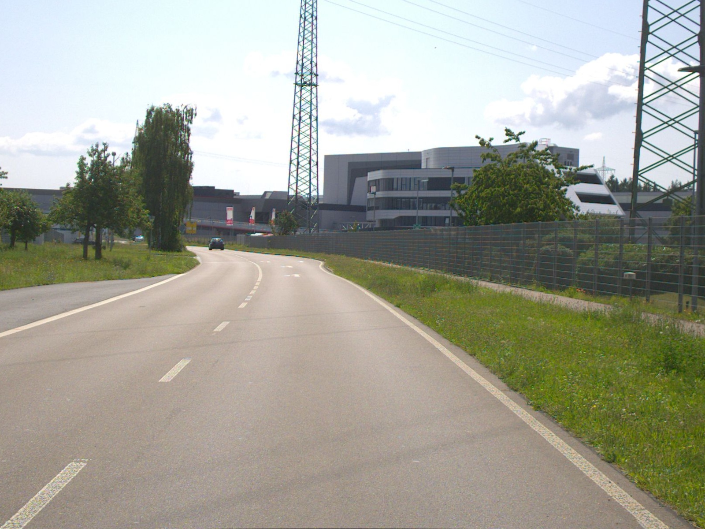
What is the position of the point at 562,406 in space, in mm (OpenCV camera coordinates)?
(1896, 1266, 13639)

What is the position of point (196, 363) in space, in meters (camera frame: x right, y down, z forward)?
(-1.87, 1.18, 18.12)

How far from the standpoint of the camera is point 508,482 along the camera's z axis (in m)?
9.65

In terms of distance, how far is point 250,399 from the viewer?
562 inches

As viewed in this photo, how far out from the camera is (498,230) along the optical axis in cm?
5845

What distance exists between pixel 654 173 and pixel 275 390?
50150 millimetres

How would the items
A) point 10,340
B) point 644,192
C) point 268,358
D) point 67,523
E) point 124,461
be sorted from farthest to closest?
point 644,192
point 10,340
point 268,358
point 124,461
point 67,523

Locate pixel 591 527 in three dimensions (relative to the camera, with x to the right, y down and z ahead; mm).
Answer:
(1283, 1404, 8127)

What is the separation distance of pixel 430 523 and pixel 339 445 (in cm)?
303

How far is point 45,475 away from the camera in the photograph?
9.63m

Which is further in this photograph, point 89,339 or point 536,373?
point 89,339

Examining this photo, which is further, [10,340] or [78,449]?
[10,340]

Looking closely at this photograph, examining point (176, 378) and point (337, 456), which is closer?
point (337, 456)

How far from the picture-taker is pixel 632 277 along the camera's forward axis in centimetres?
3673

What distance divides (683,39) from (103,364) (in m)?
49.4

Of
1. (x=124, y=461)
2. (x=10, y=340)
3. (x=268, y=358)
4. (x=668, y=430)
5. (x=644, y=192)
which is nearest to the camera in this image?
(x=124, y=461)

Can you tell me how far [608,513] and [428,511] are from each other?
102 cm

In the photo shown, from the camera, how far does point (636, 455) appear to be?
10.5 meters

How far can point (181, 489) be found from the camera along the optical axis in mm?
9073

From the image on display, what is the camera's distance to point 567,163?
6615 centimetres

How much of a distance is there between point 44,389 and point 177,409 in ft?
7.44

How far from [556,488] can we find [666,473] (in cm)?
76

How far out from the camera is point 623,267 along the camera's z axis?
37.8 metres
